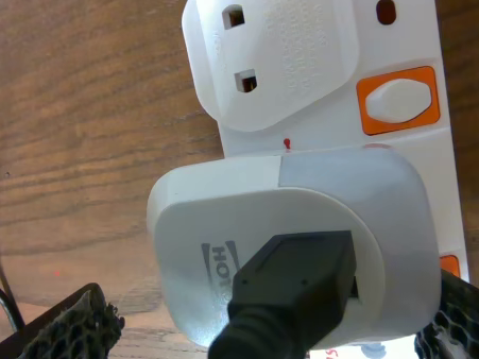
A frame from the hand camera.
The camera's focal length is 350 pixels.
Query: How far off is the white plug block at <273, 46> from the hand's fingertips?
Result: about 72 millimetres
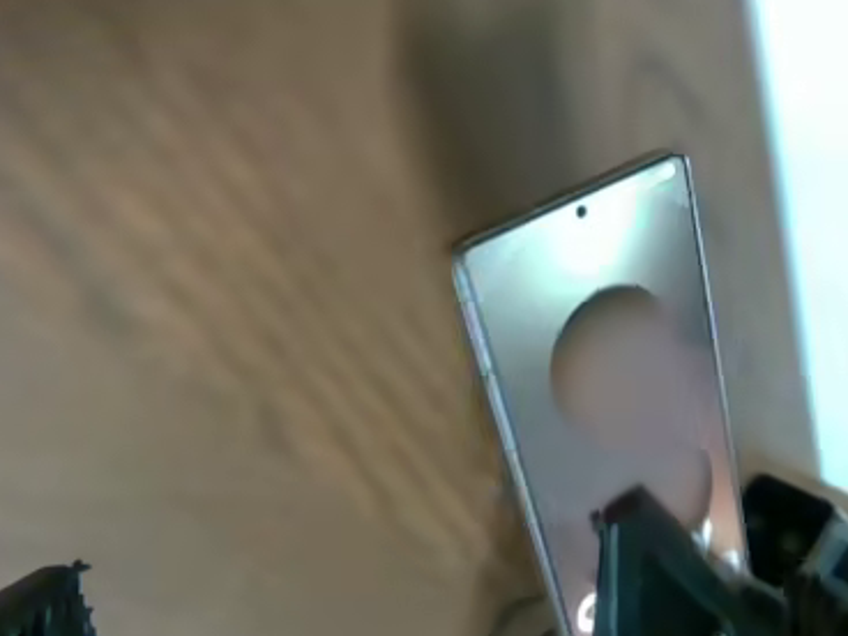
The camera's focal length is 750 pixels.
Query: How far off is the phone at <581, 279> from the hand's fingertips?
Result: about 121 millimetres
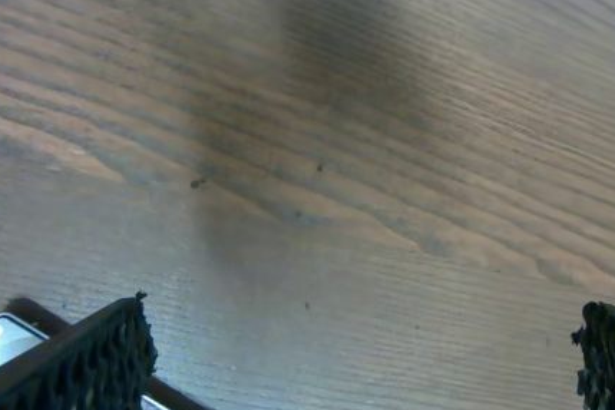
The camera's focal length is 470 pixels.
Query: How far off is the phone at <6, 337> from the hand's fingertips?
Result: about 189 millimetres
